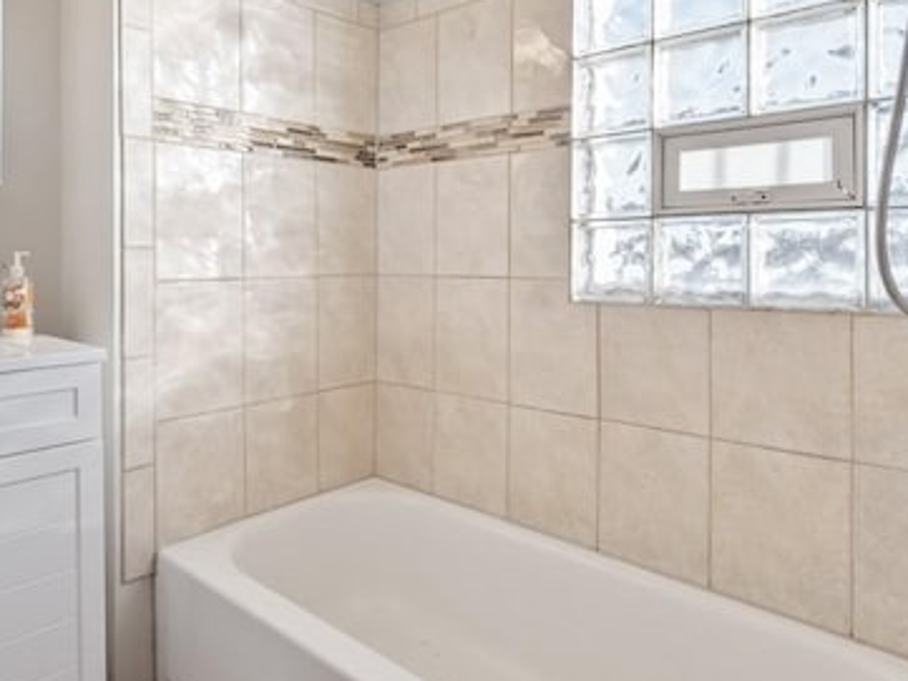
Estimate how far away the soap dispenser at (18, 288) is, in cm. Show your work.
Edge pixels: (17, 251), (16, 337)
Physical size ≈ 21.2 cm
Size in pixels = √((17 - 16)² + (337 - 251)²) = 86 px
Focal length ≈ 710 px
Depth = focal length · physical size / size in pixels = 710 · 21.2 / 86 = 175.0 cm
